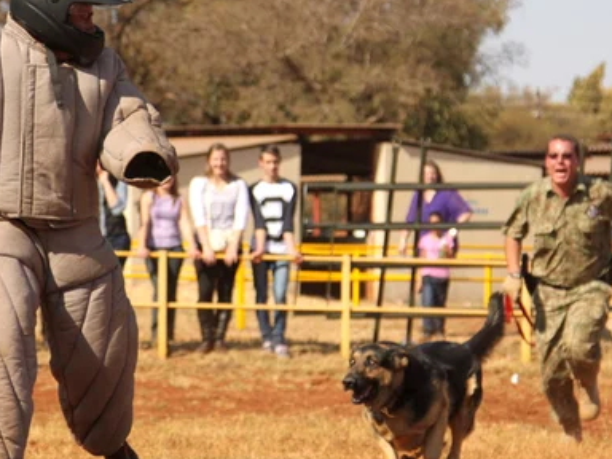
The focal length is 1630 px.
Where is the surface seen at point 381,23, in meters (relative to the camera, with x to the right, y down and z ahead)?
(2.16, -5.89, 46.49)

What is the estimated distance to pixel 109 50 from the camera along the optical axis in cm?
643

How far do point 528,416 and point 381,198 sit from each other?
1306 centimetres

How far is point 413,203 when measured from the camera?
1563cm

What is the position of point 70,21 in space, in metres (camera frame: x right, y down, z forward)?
(-0.88, -0.78, 6.07)

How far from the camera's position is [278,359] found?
47.2 feet

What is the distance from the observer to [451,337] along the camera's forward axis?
1713 centimetres

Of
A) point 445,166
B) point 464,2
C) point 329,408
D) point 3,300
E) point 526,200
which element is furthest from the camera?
point 464,2

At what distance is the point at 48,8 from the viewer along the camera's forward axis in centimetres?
604

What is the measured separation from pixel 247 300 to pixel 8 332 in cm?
1557

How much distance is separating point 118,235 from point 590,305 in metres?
6.43

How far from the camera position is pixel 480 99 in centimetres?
5324

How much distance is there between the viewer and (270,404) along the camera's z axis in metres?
12.2

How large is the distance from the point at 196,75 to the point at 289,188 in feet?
108

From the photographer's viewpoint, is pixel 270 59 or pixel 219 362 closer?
pixel 219 362

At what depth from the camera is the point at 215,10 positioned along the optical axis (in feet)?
152

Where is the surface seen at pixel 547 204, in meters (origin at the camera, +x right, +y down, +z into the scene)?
(1.41, -0.14, 9.53)

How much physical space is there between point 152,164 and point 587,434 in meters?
5.45

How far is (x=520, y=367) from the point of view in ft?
47.0

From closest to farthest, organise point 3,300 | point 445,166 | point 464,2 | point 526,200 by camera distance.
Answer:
point 3,300
point 526,200
point 445,166
point 464,2

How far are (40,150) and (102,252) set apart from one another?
21.0 inches

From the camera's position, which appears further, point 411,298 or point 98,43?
point 411,298

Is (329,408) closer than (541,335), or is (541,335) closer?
(541,335)
